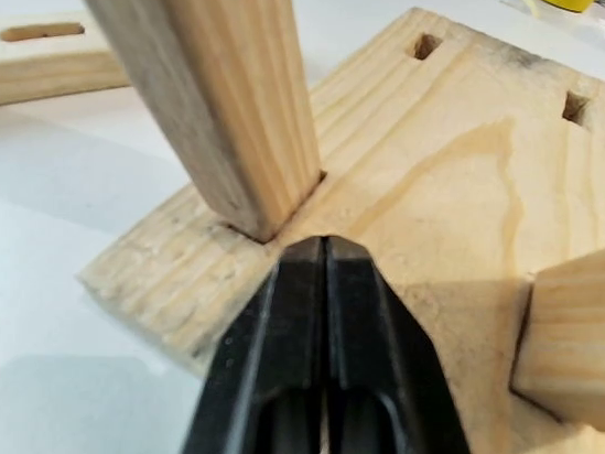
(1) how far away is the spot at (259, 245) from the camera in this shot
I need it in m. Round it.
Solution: 0.10 meters
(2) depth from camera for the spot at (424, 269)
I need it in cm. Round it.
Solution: 10 centimeters
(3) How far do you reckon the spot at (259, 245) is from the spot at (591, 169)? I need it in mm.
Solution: 137 millimeters
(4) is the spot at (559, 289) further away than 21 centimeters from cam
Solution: No
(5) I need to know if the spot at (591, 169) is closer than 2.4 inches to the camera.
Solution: No
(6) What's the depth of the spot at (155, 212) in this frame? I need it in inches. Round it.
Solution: 4 inches
